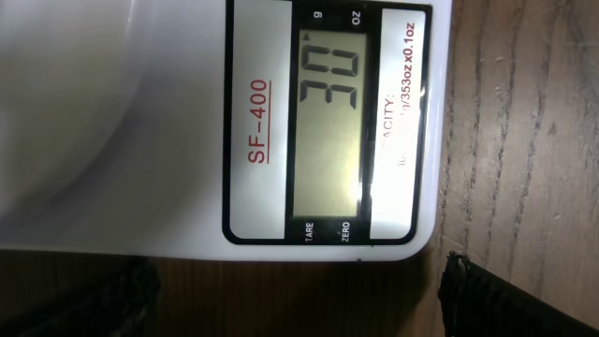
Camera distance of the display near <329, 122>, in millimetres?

86

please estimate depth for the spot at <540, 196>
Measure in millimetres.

102

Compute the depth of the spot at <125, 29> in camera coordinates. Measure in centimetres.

7.2

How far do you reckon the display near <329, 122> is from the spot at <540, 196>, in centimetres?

7.8

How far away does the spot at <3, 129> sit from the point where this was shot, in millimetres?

73

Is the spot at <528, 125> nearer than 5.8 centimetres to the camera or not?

nope

